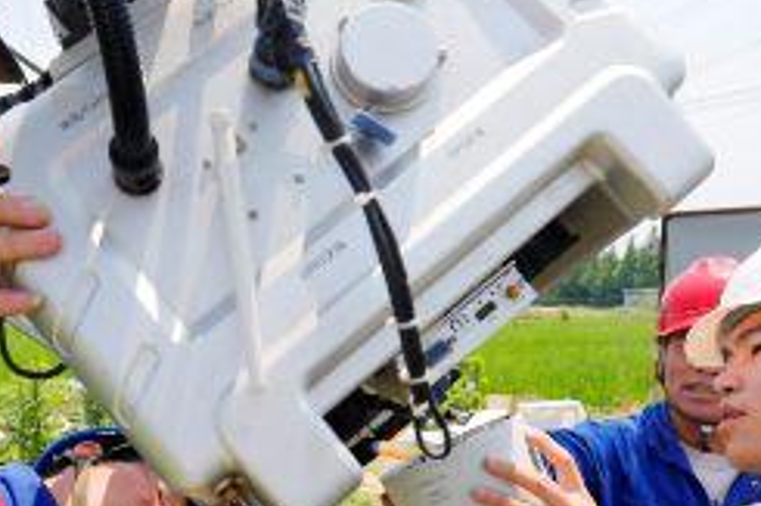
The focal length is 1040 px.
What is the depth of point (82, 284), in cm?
75.6
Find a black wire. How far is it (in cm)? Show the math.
Location: (386, 259)
Opposite edges: (315, 60), (445, 454)
Size in pixels = sqrt((445 - 315)^2 + (454 - 60)^2) = 415 px
Actual size ≈ 29.6 cm
Distance = focal length * actual size / size in pixels = 1040 * 29.6 / 415 = 74.2 cm
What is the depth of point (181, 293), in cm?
76.2
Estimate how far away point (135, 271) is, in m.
0.760
